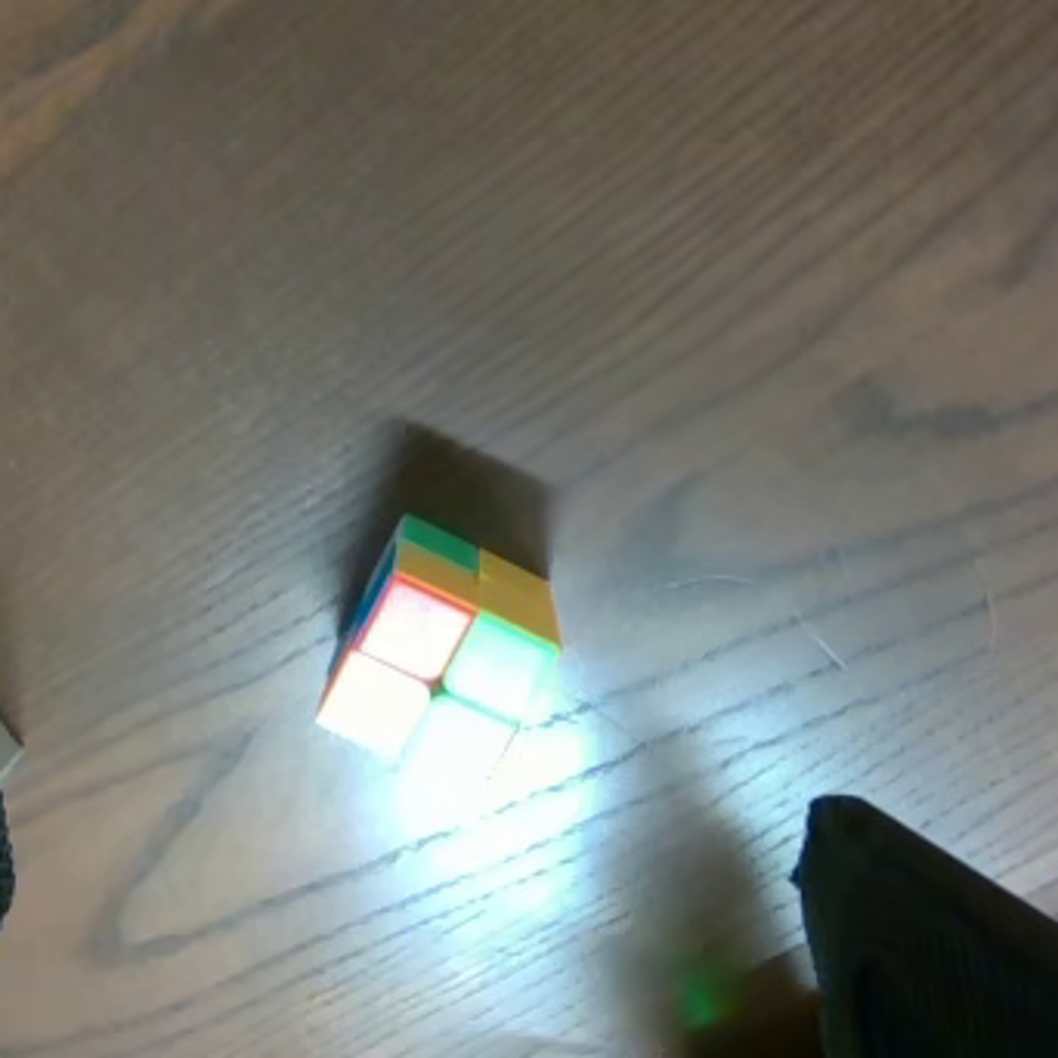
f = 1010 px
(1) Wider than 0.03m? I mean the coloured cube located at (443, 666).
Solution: yes
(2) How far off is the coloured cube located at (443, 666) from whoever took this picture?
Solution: ~0.264m
